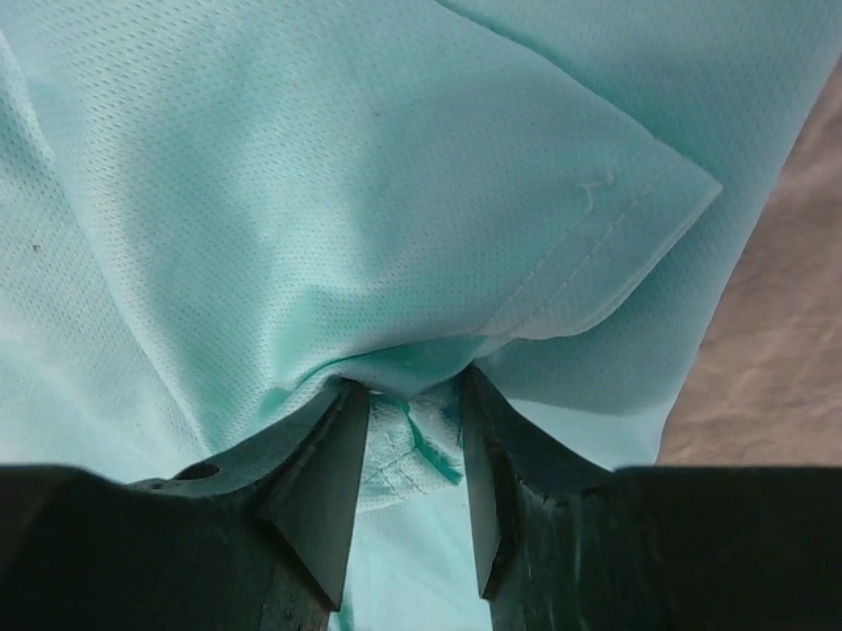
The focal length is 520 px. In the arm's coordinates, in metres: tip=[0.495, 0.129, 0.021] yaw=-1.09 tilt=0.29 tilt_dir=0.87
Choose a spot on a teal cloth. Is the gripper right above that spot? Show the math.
Teal cloth: pixel (265, 200)
Going straight down, the gripper lands at: (412, 377)
Gap right in the image ≈ -0.034 m
Gap up in the image ≈ 0.054 m
Image right, in the arm's axes = (cos(yaw), sin(yaw)) = (cos(-1.09), sin(-1.09)) = (0.462, -0.887)
Image up, in the arm's axes = (-sin(yaw), cos(yaw)) = (0.887, 0.462)
Move = gap right * image right + gap up * image up = -0.034 * (0.462, -0.887) + 0.054 * (0.887, 0.462) = (0.032, 0.055) m
Target = tip + move = (0.495, 0.129) + (0.032, 0.055) = (0.527, 0.184) m
Length of the move = sqrt(0.032^2 + 0.055^2) = 0.064 m
Lined up (within 0.02 m)? 0.064 >= 0.02, so no
